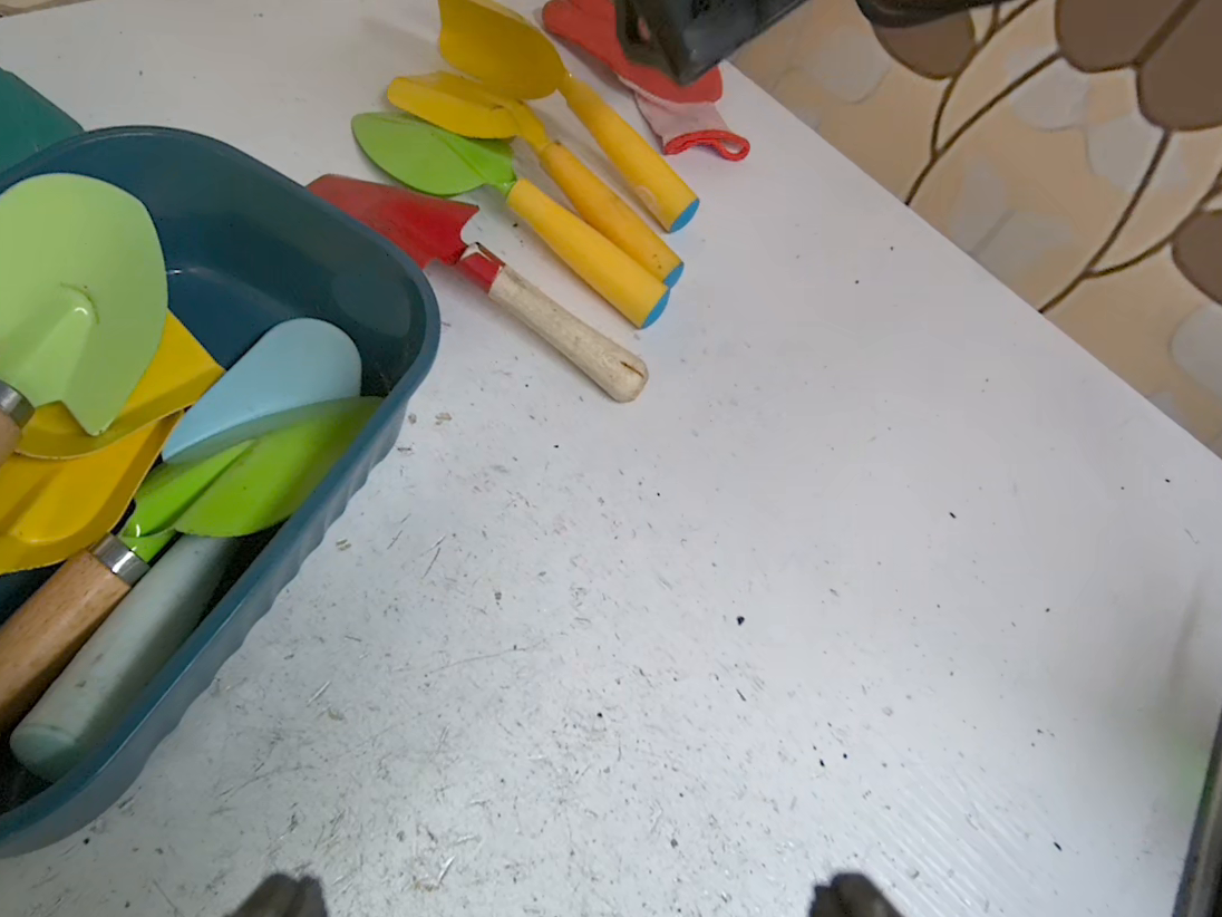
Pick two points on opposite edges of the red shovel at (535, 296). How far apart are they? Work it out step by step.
Physical size: about 17.5 cm
Edge pixels: (366, 181), (646, 372)
Size in pixels = sqrt((646 - 366)^2 + (372 - 181)^2) = 339 px
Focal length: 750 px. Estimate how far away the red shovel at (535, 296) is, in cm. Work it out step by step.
Depth = focal length * physical size / size in pixels = 750 * 17.5 / 339 = 38.7 cm
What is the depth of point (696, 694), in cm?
31.7
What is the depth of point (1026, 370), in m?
0.51
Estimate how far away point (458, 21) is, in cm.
47.1
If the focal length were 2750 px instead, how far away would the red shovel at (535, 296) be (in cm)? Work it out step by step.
Depth = focal length * physical size / size in pixels = 2750 * 17.5 / 339 = 142.0 cm
